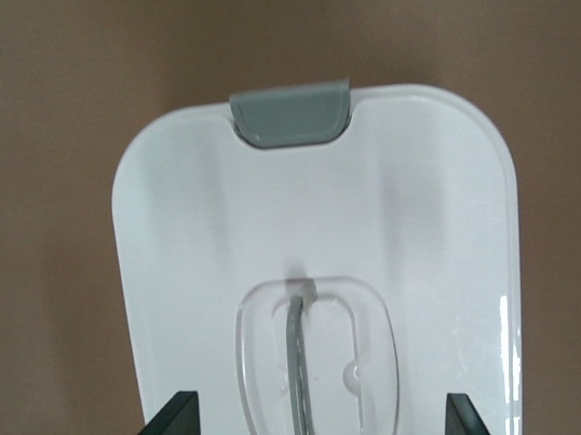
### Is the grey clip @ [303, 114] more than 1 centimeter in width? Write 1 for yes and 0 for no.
1

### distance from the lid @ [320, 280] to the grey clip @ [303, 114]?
The segment joining the lid @ [320, 280] and the grey clip @ [303, 114] has a length of 9.0 centimeters.

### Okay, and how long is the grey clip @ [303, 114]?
The span of the grey clip @ [303, 114] along its longest direction is 6.1 centimeters.

